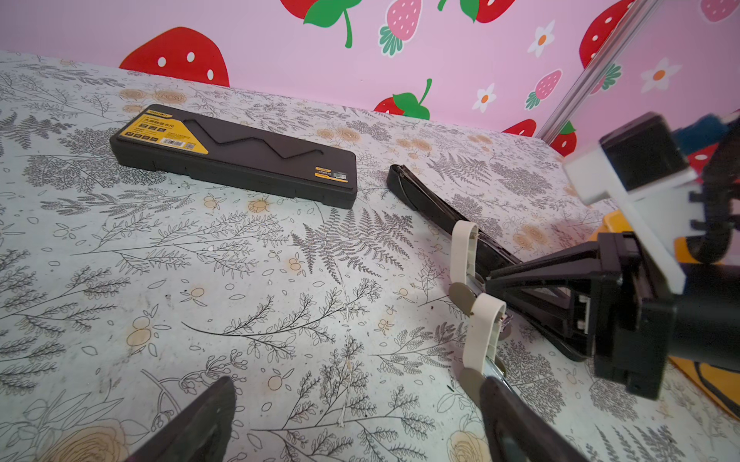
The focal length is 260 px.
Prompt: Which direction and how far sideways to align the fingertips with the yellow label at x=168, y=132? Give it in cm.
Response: For the yellow label at x=168, y=132: 20.0 centimetres to the left.

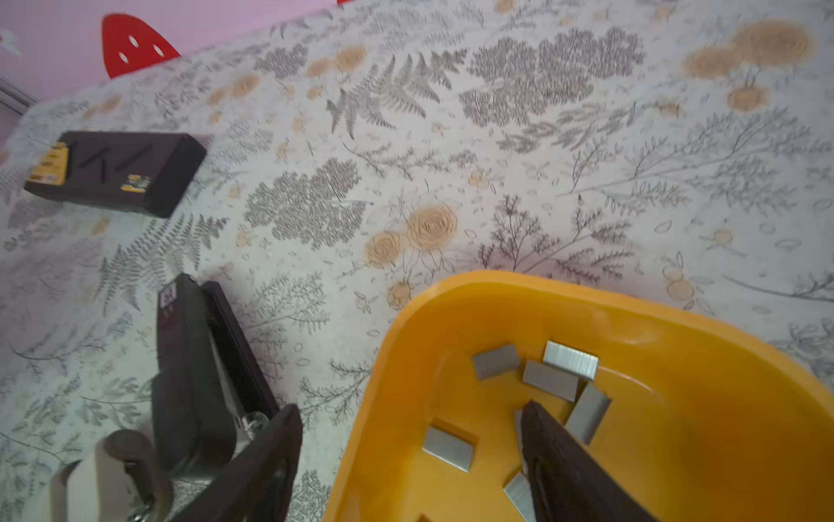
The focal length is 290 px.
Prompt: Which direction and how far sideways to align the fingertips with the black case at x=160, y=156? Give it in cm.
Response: For the black case at x=160, y=156: 26.3 centimetres to the left.

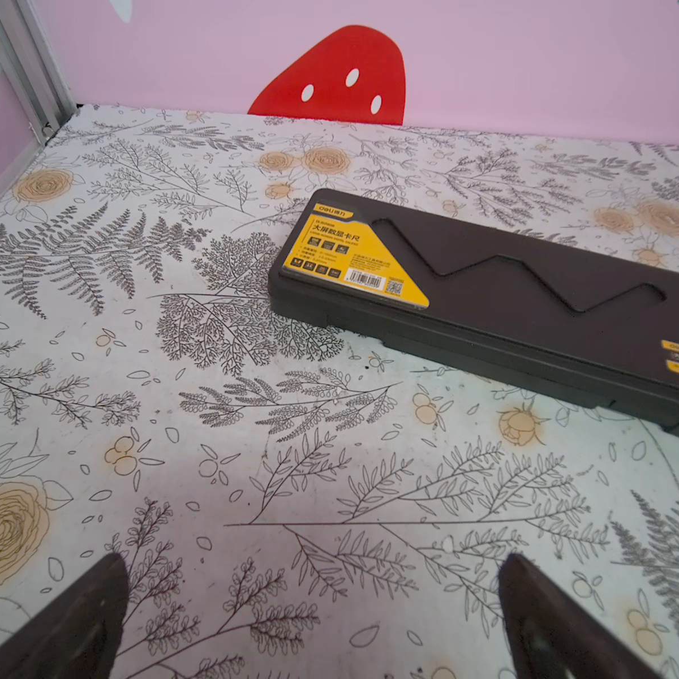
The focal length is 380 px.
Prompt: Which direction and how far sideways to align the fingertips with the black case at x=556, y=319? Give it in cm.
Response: For the black case at x=556, y=319: 12.3 centimetres to the right.

